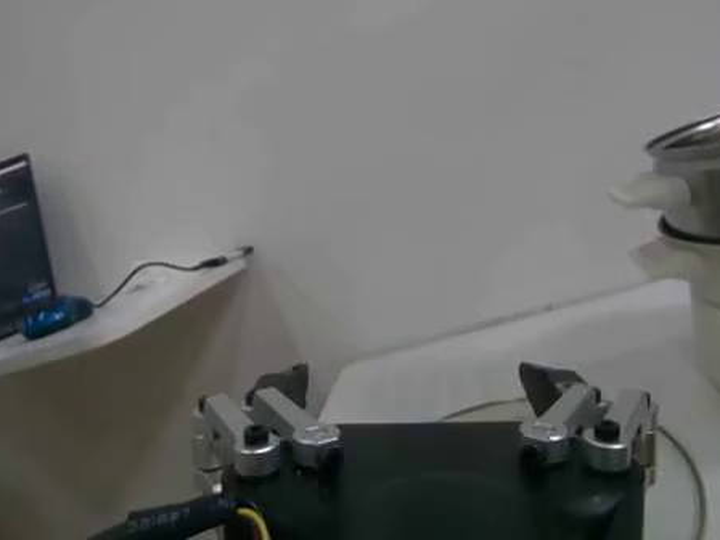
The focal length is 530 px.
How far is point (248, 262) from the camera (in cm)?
82.2
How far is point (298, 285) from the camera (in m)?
0.820
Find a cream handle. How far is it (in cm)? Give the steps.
Pixel: (656, 192)
Opposite edges: (614, 188), (690, 194)
Span in pixels = √((690 − 614)² + (194 − 188)²) = 76 px
Actual span ≈ 6.0 cm
Depth = focal length × actual span / span in pixels = 530 × 6.0 / 76 = 41.8 cm
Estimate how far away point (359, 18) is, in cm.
74.0
